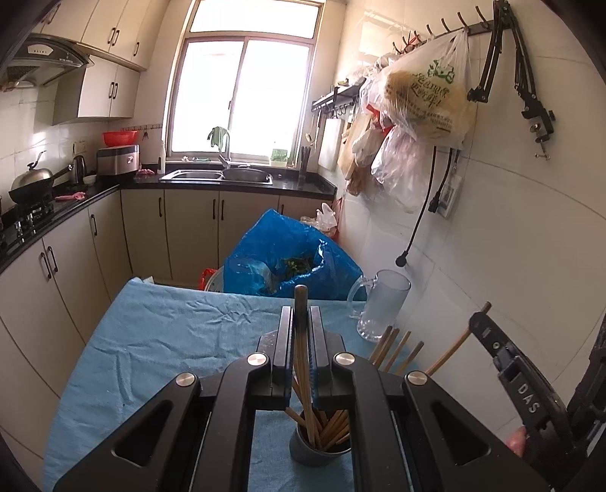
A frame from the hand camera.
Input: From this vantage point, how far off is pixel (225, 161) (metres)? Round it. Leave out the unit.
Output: 1.55
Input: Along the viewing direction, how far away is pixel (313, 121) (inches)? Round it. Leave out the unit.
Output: 63
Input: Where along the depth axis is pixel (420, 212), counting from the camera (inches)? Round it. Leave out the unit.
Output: 25
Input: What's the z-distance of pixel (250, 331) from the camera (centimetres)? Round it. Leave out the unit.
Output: 46
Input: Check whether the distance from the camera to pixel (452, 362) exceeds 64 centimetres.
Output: No.
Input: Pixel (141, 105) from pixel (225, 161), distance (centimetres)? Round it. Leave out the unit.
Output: 102
